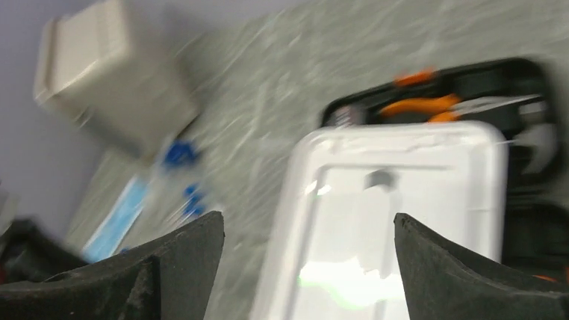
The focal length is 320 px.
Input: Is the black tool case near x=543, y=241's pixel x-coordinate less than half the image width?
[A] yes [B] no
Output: B
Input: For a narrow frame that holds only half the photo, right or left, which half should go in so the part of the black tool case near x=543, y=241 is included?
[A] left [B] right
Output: B
